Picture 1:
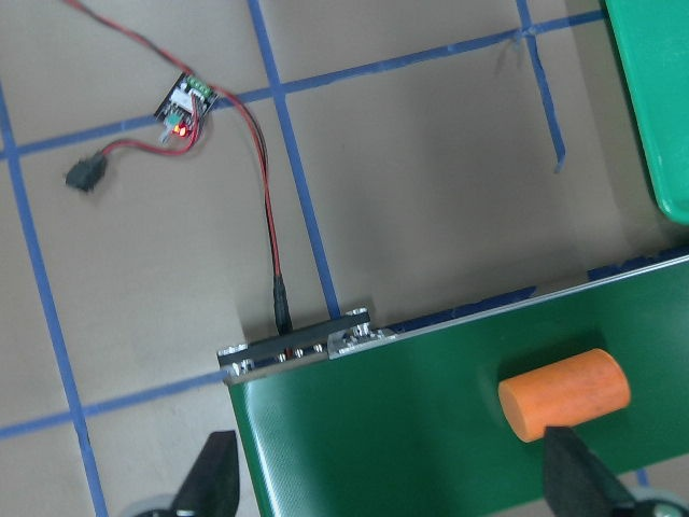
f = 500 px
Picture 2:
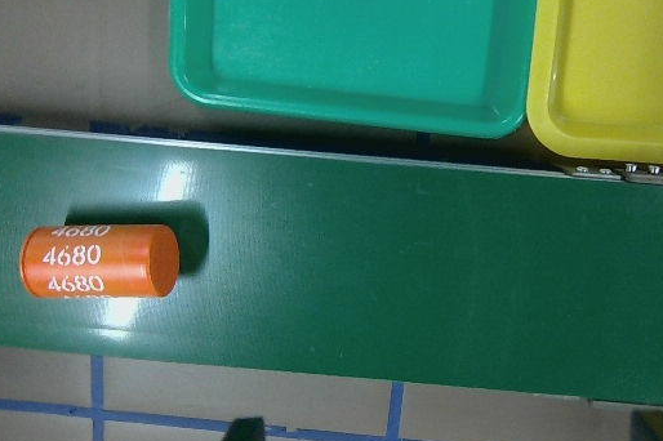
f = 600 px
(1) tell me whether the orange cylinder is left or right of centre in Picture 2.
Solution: left
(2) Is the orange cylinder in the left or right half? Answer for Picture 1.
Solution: right
